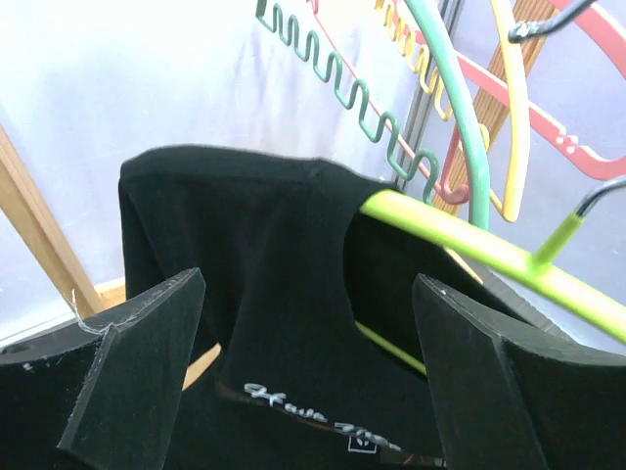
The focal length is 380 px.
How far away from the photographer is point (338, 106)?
26.20 inches

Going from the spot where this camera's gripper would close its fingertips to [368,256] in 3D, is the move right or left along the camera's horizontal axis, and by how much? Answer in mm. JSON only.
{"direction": "right", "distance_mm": 25}

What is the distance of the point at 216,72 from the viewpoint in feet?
1.66

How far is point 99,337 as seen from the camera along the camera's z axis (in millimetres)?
81

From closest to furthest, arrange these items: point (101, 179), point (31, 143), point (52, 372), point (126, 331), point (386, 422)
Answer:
point (52, 372)
point (126, 331)
point (386, 422)
point (31, 143)
point (101, 179)

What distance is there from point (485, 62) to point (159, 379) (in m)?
0.72

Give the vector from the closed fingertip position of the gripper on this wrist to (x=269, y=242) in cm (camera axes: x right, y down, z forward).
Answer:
(-1.7, -1.5, 1.6)

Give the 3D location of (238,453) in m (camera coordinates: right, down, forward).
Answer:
(-0.084, 0.243, 0.426)

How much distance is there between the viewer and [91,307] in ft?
1.29

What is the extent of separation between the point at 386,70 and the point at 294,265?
613 mm

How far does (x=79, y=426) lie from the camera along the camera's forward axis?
0.07 m

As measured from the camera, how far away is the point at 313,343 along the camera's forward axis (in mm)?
192

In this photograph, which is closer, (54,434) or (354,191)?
(54,434)

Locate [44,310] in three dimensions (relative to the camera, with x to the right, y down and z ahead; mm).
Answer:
(-399, 110, 564)

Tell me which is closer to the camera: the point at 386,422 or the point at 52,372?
the point at 52,372

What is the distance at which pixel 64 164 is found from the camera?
1.526 feet

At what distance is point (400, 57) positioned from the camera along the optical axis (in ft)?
2.22

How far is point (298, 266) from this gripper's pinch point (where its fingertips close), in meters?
0.02

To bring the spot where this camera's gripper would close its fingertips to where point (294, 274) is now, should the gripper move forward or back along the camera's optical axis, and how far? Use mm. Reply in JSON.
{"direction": "forward", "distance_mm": 20}

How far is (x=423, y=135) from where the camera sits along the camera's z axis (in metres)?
0.81

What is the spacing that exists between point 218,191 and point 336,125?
56.0 cm

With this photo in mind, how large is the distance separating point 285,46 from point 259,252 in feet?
1.50

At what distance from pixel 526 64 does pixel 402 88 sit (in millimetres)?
325

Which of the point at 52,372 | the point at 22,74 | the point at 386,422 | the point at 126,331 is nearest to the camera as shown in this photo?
the point at 52,372

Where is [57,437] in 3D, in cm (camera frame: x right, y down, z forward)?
(-4.5, 3.5, 6.6)

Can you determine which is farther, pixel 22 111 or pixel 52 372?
pixel 22 111

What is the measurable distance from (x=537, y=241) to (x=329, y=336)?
63.6cm
